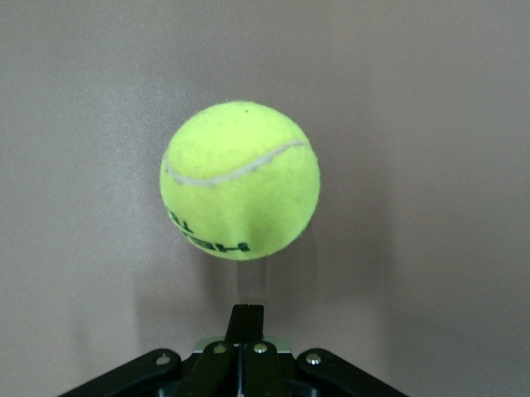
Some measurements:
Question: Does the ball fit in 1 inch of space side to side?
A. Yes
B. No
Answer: B

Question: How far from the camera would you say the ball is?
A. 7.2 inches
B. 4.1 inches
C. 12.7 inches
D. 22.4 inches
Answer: B

